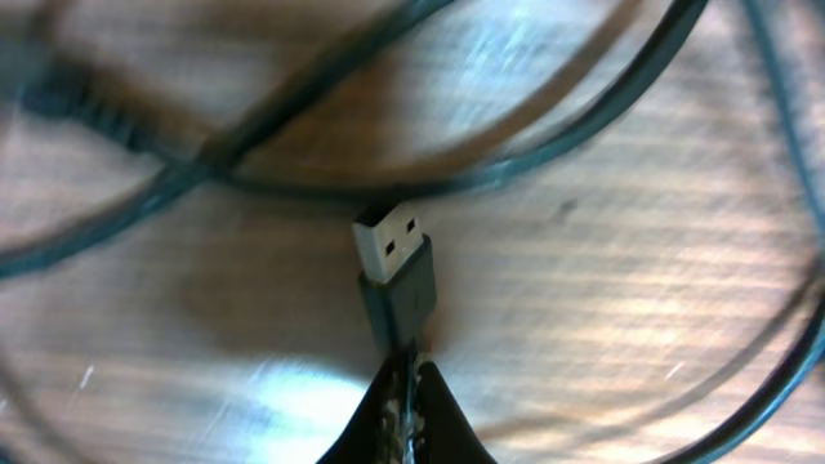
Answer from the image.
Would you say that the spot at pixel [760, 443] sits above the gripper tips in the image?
No.
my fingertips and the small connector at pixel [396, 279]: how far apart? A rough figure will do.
It measures 3 centimetres.
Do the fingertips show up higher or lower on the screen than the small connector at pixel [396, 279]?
In the photo, the fingertips appear lower than the small connector at pixel [396, 279].
